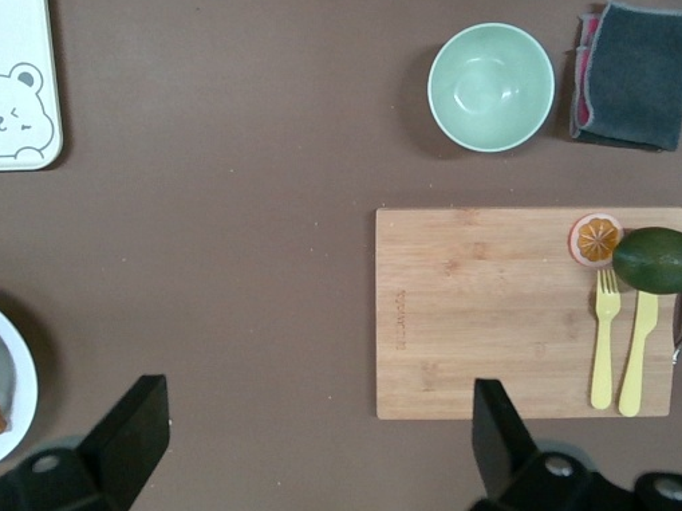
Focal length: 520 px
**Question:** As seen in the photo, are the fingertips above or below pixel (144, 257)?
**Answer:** The fingertips appear below pixel (144, 257) in the photo.

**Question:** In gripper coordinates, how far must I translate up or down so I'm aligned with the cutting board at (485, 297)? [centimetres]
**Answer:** It's 8.8 centimeters down.

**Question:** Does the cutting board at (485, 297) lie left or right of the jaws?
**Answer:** Right, judging by the image.

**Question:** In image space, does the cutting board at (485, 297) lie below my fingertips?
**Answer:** No.

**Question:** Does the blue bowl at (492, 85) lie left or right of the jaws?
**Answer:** Right, judging by the image.

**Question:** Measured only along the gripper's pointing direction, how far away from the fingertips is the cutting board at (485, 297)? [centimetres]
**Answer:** 38.5 centimeters forward.

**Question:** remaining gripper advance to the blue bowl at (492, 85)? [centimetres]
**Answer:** 38.1 centimeters.

